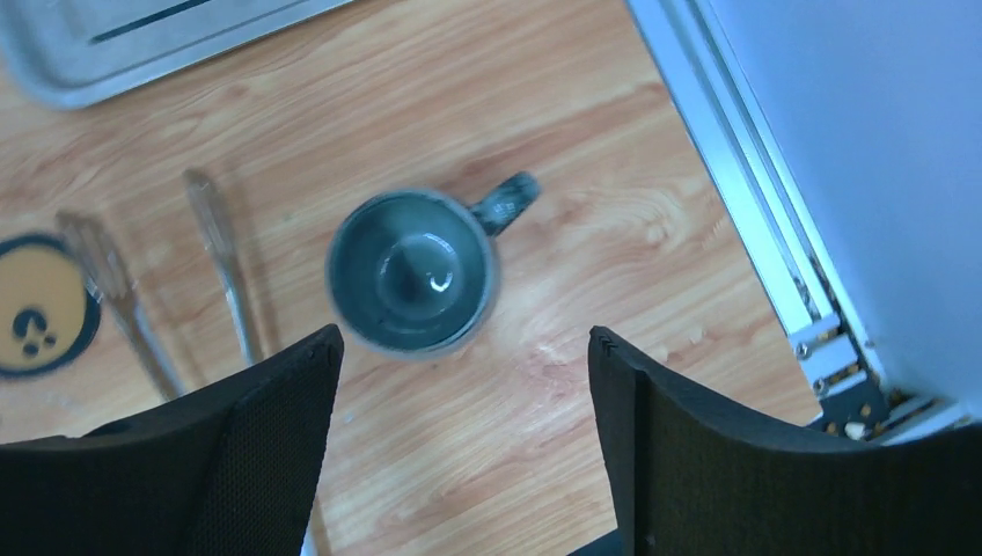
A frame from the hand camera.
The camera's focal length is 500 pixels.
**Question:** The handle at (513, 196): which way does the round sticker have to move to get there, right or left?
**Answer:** Right.

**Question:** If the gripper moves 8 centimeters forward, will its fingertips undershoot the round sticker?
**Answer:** Yes.

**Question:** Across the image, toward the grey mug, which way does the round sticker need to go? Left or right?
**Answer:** Right.

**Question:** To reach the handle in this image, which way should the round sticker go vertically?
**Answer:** Up.

